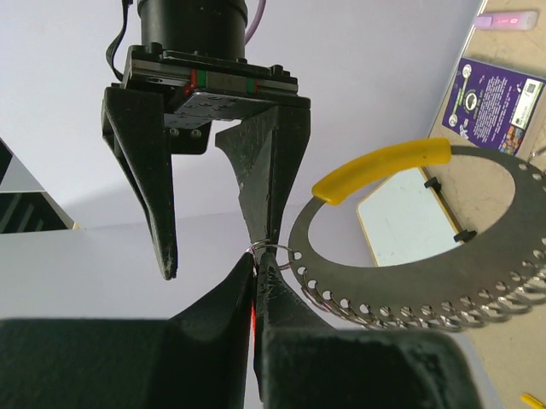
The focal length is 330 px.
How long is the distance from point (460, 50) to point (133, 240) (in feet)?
2.98

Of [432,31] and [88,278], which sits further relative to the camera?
[88,278]

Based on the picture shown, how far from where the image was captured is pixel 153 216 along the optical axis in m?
0.13

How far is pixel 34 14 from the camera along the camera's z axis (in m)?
0.52

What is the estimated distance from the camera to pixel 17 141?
68.3 centimetres

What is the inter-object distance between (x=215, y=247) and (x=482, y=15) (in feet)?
2.46

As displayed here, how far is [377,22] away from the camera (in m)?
0.62

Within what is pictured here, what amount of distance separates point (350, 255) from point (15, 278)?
0.86 metres

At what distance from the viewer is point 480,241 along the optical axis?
150 mm

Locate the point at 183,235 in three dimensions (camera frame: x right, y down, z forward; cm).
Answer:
(-25.9, 7.8, 91.9)

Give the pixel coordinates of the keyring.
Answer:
(400,291)

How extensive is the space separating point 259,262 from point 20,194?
2789mm

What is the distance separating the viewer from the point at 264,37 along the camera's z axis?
0.61 meters

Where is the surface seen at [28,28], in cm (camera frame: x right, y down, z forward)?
(-40.2, -28.9, 53.1)

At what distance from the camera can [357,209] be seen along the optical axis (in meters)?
0.93

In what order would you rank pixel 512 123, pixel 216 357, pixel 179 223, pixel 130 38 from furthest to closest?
1. pixel 179 223
2. pixel 130 38
3. pixel 512 123
4. pixel 216 357

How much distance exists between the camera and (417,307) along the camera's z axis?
135 millimetres

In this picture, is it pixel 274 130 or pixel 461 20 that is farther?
pixel 461 20
